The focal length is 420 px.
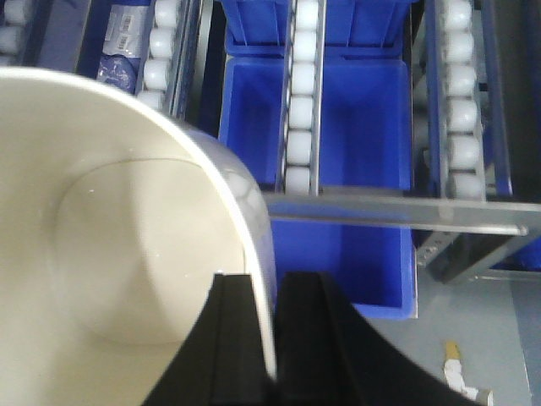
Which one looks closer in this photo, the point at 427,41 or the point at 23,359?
the point at 23,359

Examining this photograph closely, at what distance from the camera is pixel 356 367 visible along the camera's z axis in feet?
0.241

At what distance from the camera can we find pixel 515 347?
103.7 cm

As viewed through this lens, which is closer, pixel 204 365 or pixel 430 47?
pixel 204 365

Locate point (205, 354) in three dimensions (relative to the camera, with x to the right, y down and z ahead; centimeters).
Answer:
(-1.2, 3.2, 8.0)

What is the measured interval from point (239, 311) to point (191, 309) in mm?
102

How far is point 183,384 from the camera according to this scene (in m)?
0.073

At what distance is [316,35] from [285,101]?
0.248ft

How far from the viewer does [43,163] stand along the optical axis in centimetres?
16.0

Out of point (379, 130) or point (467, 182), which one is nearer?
point (467, 182)

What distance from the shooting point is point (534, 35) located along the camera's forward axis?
40.8 cm

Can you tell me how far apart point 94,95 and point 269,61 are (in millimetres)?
712

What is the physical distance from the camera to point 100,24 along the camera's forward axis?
0.449 meters

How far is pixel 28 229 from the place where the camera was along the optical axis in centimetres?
17.2

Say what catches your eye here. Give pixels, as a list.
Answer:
- small scrap (456, 364)

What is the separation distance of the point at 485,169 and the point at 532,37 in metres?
0.136

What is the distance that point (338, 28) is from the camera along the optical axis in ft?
2.615

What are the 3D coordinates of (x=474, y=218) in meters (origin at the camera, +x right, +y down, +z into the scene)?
(0.180, 0.027, 0.372)
